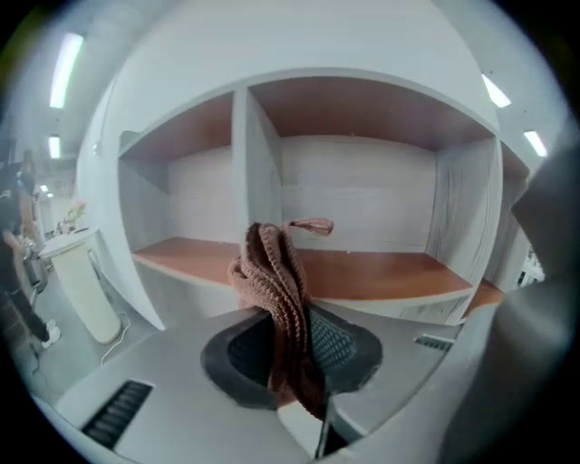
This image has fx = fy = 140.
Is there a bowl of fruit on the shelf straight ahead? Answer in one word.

No

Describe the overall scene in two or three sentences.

A gripper holds up a brown textured cloth in front of a white shelving unit with reddish-brown boards. The compartments straight ahead look empty. Off to the left, a person stands in a bright room with ceiling lights.

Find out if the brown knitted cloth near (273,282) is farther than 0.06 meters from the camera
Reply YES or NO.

YES.

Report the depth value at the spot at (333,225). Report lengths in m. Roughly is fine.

0.24

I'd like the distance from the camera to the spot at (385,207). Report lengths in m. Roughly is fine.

0.21

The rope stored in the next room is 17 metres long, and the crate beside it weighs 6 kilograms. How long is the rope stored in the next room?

The rope is 17 metres long.

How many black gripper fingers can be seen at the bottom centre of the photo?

There are two black gripper fingers.

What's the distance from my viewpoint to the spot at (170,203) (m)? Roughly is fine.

0.29

